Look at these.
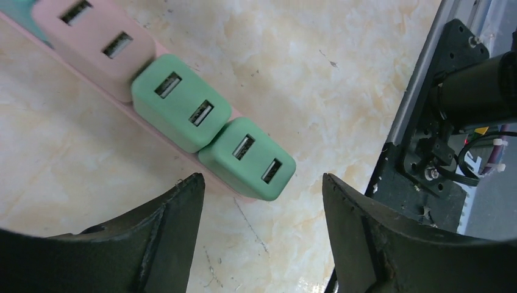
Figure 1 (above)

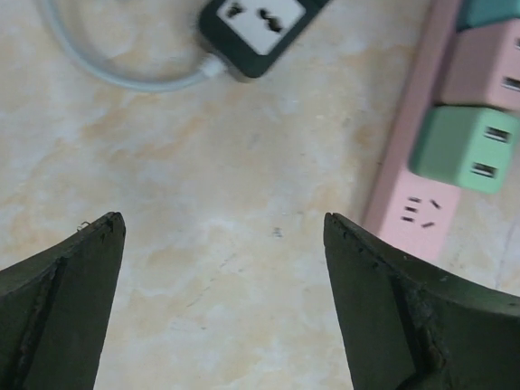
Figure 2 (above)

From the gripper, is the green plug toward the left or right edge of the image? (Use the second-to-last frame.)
left
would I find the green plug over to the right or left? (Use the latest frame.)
right
